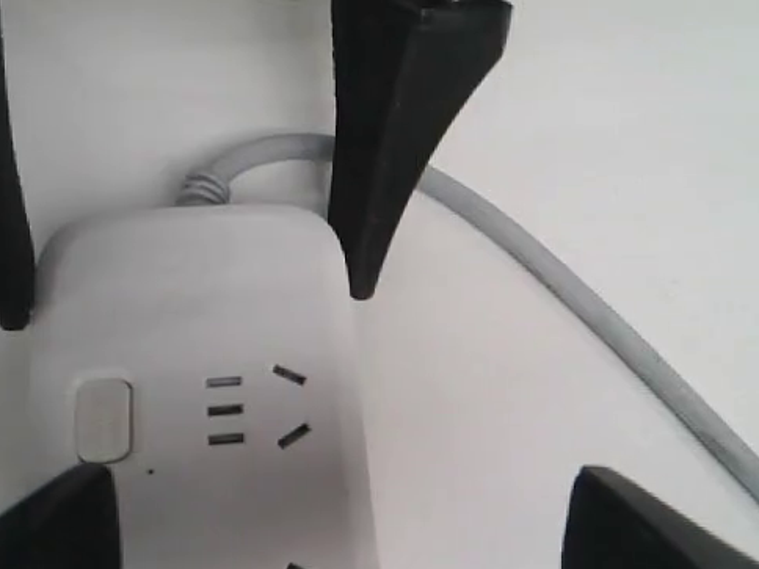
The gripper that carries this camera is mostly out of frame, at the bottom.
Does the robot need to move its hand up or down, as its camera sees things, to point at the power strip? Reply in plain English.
Up in the wrist-cam view.

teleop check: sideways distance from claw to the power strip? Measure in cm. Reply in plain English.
I'd say 3.1 centimetres to the left.

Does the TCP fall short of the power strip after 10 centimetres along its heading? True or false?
false

